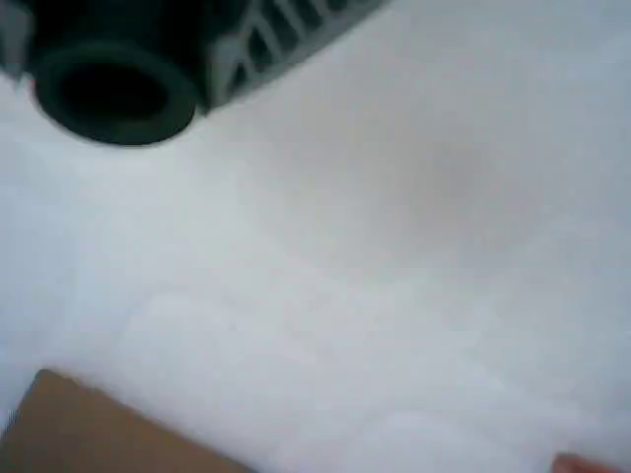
What is the depth value of pixel (540, 449)? Give it in cm.

20 centimetres

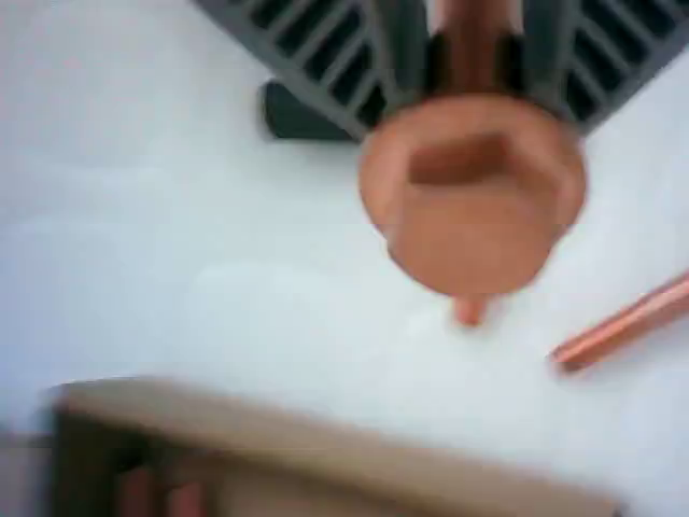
What is the depth value of pixel (229, 464)? Give it in cm.

27 centimetres

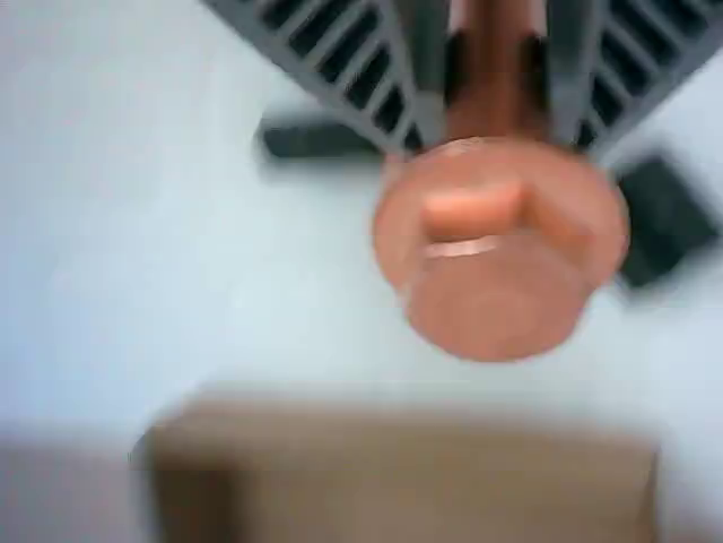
What is the depth value of pixel (406, 399)? Give it in cm.

31 centimetres

